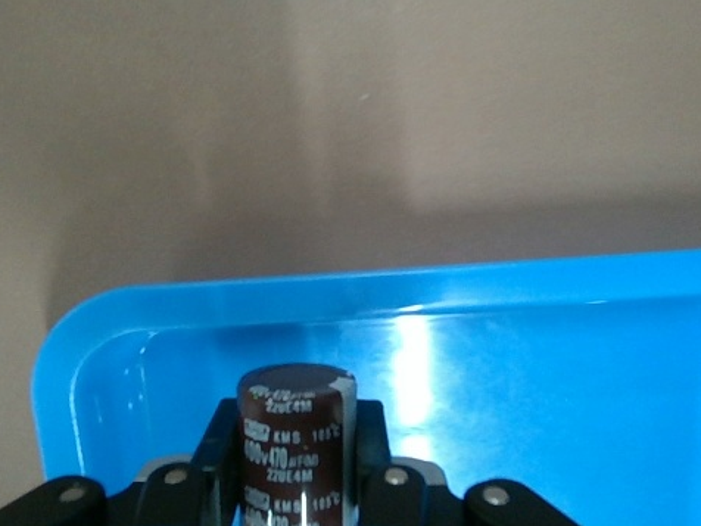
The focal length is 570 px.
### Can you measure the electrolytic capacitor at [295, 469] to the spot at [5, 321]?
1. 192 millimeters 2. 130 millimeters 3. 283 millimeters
2.

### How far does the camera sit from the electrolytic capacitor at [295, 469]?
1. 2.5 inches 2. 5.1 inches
2.

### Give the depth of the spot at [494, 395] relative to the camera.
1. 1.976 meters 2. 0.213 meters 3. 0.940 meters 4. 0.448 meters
2.

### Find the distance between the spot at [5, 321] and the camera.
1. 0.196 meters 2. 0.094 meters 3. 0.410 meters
1.

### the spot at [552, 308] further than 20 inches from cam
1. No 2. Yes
1.

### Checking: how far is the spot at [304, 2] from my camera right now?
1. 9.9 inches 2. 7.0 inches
2.

